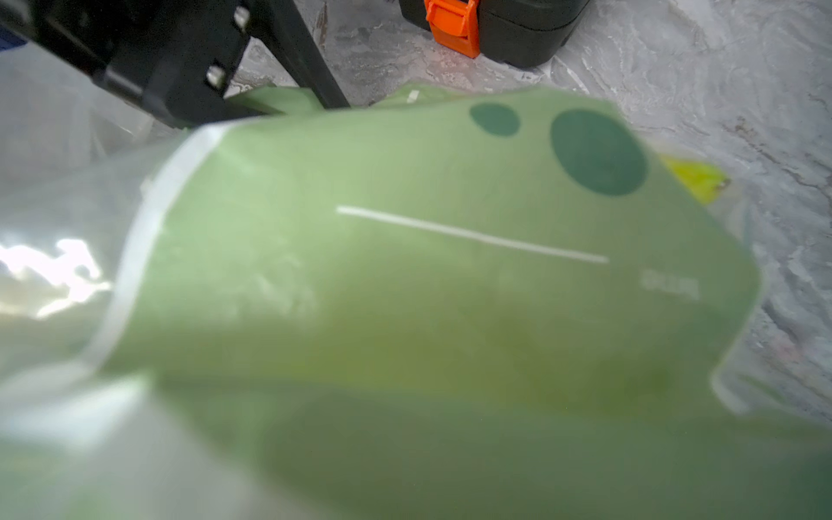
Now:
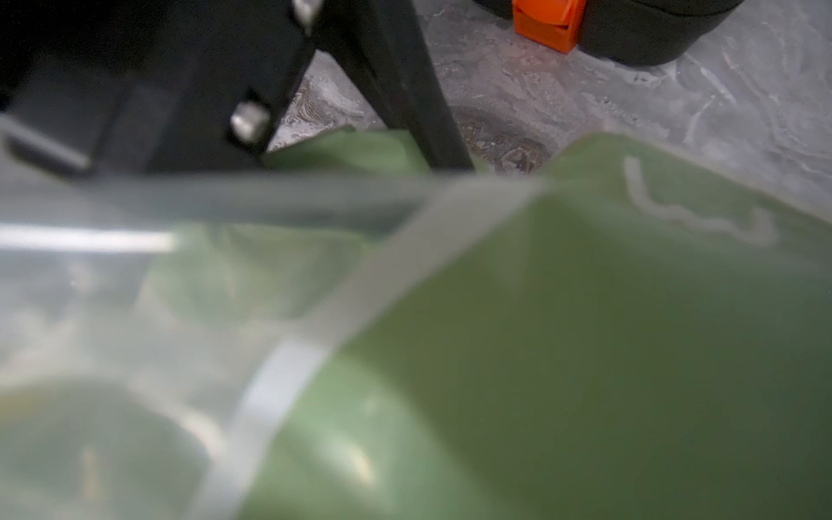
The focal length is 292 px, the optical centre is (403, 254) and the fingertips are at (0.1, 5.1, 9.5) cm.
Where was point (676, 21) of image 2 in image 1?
[533, 34]
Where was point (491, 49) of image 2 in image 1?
[418, 55]
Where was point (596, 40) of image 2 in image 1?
[491, 48]
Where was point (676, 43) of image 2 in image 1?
[540, 50]
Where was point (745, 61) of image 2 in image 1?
[596, 64]
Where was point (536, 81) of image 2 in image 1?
[452, 79]
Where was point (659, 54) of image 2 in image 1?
[533, 58]
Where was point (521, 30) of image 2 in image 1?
[440, 40]
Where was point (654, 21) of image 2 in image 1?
[521, 34]
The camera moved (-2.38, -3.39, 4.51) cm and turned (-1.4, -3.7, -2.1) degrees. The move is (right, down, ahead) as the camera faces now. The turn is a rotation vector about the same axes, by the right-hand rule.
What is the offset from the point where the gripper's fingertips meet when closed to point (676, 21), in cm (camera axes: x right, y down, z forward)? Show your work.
Same point in image 1: (533, 34)
Lens distortion: small
Without the rotation = (533, 34) rotated by (1.4, 3.7, 2.1) degrees = (568, 21)
Disparity in x = 568 - 676 = -108 px
Pixels from centre = 568 - 403 = 165 px
Depth = (focal length * move right - pixels from centre * move ahead) / disparity = (292 * (-2.38) - 165 * 4.51) / (-108) = (-694.96 - 744.15) / (-108) = -1439.11 / (-108) = 13.3 cm
Right of the camera: about 12.5 cm
Down from the camera: about -9.9 cm
Offset = (right, down, depth) - fingertips = (12.5, -9.9, 13.3) - (0.1, 5.1, 9.5) = (12.4, -15.0, 3.8) cm
Between the fingers? no
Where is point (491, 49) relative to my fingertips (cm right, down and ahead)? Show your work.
Same point in image 1: (418, 55)
Lens distortion: small
Without the rotation = (418, 55) rotated by (1.4, 3.7, 2.1) degrees = (445, 44)
Disparity in x = 445 - 491 = -46 px
Pixels from centre = 445 - 403 = 42 px
Depth = (focal length * move right - pixels from centre * move ahead) / disparity = (292 * (-2.38) - 42 * 4.51) / (-46) = (-694.96 - 189.42) / (-46) = -884.38 / (-46) = 19.2 cm
Right of the camera: about 5.8 cm
Down from the camera: about -12.6 cm
Offset = (right, down, depth) - fingertips = (5.8, -12.6, 19.2) - (0.1, 5.1, 9.5) = (5.7, -17.7, 9.7) cm
Between the fingers? no
